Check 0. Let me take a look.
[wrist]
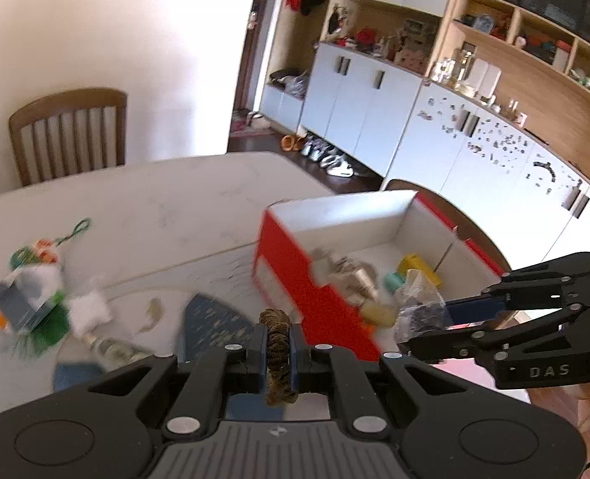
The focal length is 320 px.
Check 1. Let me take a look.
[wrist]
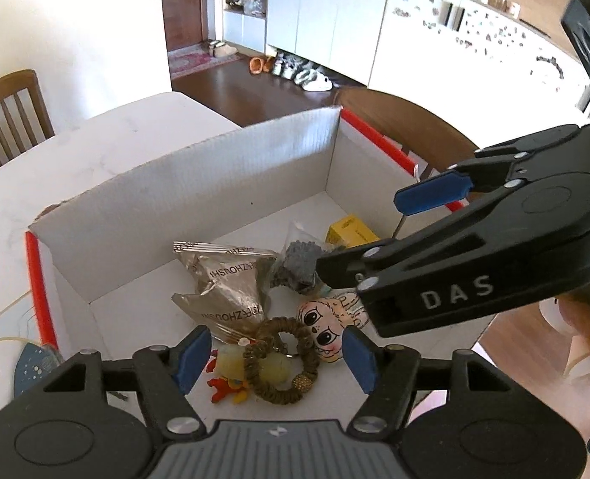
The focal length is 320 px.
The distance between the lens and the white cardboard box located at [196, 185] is 24 cm.
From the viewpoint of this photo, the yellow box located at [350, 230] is 28 cm away.
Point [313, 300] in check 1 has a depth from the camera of 25 cm.
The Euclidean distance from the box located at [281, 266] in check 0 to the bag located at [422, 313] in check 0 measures 18 cm.
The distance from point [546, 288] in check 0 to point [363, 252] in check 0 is 35 cm.
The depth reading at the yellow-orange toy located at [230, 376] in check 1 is 19 cm.
